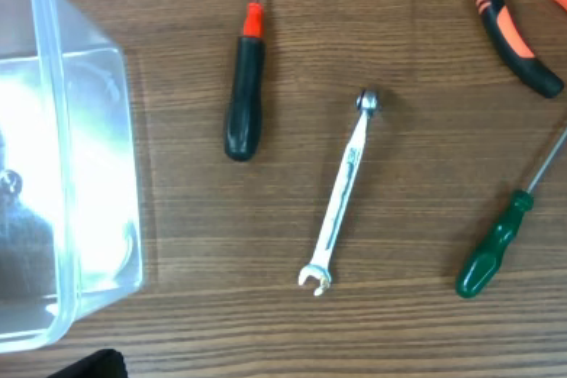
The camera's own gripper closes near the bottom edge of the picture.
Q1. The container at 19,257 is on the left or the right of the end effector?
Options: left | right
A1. left

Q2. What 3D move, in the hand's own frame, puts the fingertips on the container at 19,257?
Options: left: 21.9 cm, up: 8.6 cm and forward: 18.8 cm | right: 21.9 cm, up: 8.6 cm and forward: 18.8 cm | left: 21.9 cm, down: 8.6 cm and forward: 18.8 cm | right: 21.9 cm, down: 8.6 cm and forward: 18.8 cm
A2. left: 21.9 cm, down: 8.6 cm and forward: 18.8 cm

